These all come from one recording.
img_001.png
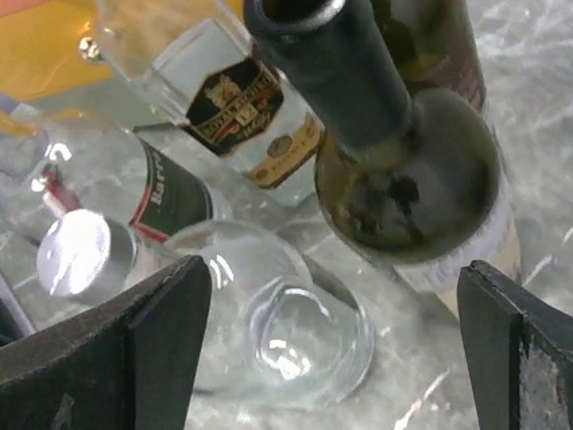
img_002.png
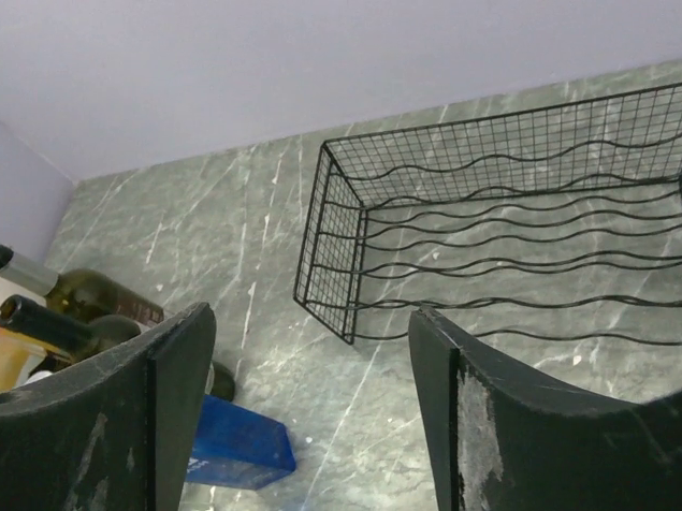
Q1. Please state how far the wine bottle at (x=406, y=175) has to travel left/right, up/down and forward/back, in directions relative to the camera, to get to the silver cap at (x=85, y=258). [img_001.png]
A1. 11.3 cm left, 2.9 cm down, 0.4 cm forward

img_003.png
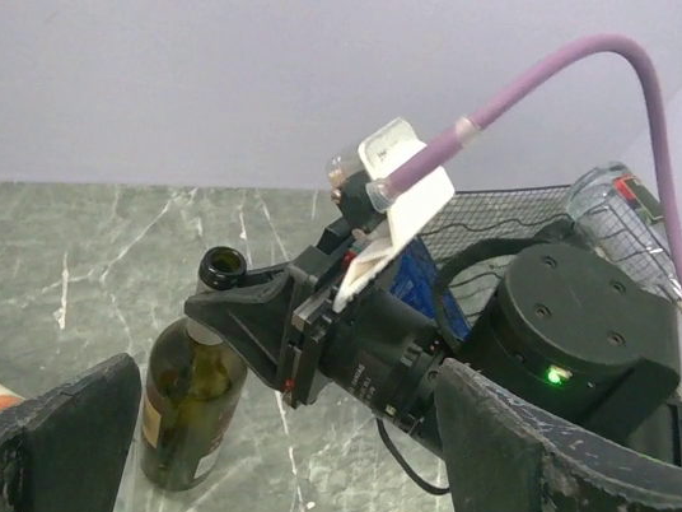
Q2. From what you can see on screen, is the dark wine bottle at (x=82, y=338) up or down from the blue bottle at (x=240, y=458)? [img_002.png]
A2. up

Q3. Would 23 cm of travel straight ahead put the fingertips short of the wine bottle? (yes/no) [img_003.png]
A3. no

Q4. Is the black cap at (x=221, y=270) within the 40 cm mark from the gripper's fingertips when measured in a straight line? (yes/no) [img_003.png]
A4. yes

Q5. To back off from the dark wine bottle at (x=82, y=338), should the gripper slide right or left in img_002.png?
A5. right

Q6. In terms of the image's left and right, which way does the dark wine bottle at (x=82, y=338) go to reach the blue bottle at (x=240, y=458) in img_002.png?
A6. right

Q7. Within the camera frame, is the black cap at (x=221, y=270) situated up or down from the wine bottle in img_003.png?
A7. up

